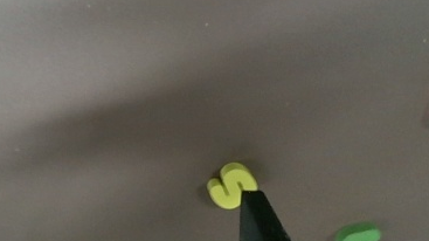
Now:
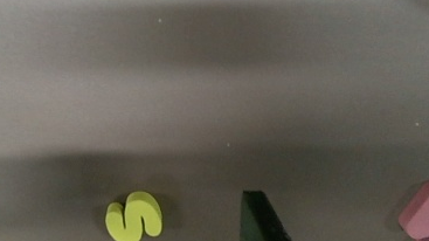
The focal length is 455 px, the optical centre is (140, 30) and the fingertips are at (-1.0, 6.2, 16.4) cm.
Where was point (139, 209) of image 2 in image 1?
[235, 177]
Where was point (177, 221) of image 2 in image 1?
[265, 176]
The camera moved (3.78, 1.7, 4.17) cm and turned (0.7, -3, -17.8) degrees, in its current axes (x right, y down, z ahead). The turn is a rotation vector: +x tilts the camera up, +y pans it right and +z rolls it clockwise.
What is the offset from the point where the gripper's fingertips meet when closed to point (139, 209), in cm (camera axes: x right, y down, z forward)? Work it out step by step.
In image 1: (235, 177)
Lens distortion: small
With the camera's turn undone = (235, 177) rotated by (-0.7, 3, 17.8) degrees = (209, 211)
Disparity in x = 209 - 139 = 70 px
Pixels from centre = 209 - 140 = 69 px
Depth = (focal length * move right - pixels from centre * move ahead) / disparity = (455 * 3.78 - 69 * 4.17) / 70 = (1719.9 - 287.73) / 70 = 1432.17 / 70 = 20.5 cm
Right of the camera = (x - centre x) * depth / focal length = (139 - 140) * 20.5 / 455 = 0.0 cm
Down from the camera = (y - centre y) * depth / focal length = (209 - 30) * 20.5 / 455 = 8.1 cm
From the fingertips = (right, down, depth) - fingertips = (0.0, 8.1, 20.5) - (-1.0, 6.2, 16.4) = (1.0, 1.9, 4.1) cm
If I closed now, would that point be between the fingertips? no
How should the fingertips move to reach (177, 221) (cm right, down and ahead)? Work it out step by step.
In image 1: (265, 176)
Lens distortion: small
With the camera's turn undone = (265, 176) rotated by (-0.7, 3, 17.8) degrees = (238, 220)
Disparity in x = 238 - 177 = 61 px
Pixels from centre = 238 - 140 = 98 px
Depth = (focal length * move right - pixels from centre * move ahead) / disparity = (455 * 3.78 - 98 * 4.17) / 61 = (1719.9 - 408.66) / 61 = 1311.24 / 61 = 21.5 cm
Right of the camera = (x - centre x) * depth / focal length = (177 - 140) * 21.5 / 455 = 1.7 cm
Down from the camera = (y - centre y) * depth / focal length = (221 - 30) * 21.5 / 455 = 9.0 cm
From the fingertips = (right, down, depth) - fingertips = (1.7, 9.0, 21.5) - (-1.0, 6.2, 16.4) = (2.7, 2.8, 5.1) cm
If I closed now, would that point be between the fingertips? no
